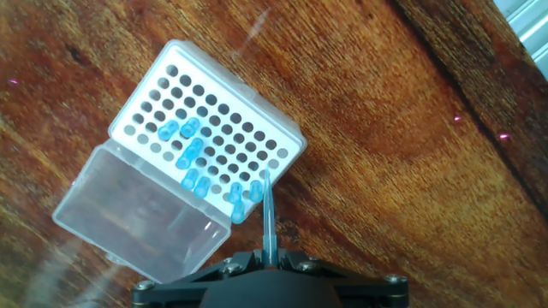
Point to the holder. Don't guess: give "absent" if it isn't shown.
<208, 126>
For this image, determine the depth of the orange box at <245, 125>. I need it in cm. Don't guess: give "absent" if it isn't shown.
absent
